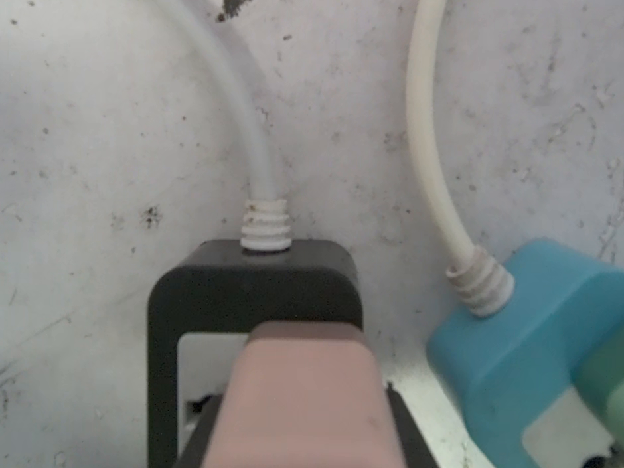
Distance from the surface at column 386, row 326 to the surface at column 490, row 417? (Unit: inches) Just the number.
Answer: 1.4
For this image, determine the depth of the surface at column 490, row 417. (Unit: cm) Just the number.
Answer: 10.5
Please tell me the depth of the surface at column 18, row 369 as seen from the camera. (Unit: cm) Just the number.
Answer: 14.0
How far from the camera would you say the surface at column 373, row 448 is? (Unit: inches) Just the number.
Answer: 2.6
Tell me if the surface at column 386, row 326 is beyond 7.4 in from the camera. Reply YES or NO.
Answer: NO.
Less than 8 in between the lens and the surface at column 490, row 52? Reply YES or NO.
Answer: YES.
